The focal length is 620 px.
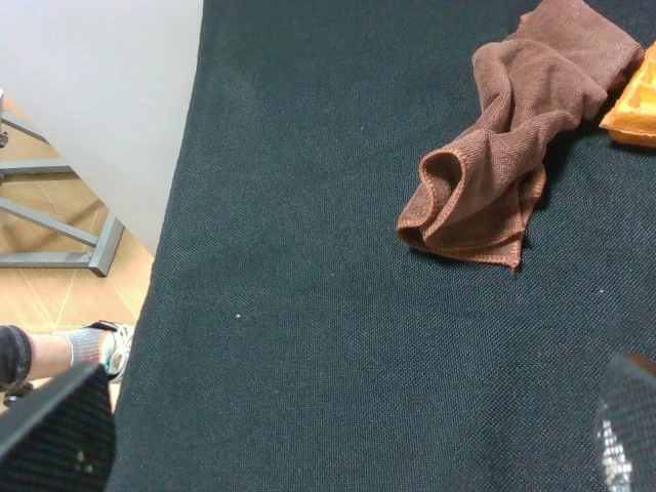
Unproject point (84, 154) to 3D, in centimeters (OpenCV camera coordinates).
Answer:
(-34.5, -12.5, 89.3)

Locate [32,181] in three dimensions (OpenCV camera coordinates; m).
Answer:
(-0.707, -0.145, 1.507)

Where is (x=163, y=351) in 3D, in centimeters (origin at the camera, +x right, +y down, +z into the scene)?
(-10.9, 7.2, 41.7)

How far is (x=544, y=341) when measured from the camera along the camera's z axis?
37.1 centimetres

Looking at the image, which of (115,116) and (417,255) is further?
(115,116)

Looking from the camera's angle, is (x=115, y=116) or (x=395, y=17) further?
(x=115, y=116)

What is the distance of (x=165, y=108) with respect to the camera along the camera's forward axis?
0.818 m

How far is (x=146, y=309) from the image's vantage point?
43.9cm

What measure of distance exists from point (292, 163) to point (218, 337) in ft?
0.490

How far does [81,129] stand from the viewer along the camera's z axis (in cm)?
85.4

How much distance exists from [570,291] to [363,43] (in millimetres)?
280

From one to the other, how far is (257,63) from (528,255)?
0.965 ft

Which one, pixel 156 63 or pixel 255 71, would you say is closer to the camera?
pixel 255 71

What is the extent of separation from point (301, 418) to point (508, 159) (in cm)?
20.4

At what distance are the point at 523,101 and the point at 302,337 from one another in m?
0.218

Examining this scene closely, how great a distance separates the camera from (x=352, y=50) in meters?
0.538

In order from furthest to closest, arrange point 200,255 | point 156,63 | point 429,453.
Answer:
point 156,63, point 200,255, point 429,453

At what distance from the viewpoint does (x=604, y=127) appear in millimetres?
422

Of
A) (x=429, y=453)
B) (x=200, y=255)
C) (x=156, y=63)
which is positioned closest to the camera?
(x=429, y=453)

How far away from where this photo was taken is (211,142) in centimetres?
51.1

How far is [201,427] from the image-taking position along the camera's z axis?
1.260 feet

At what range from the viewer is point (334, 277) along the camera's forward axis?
1.385 feet

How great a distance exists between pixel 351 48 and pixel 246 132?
0.120 meters
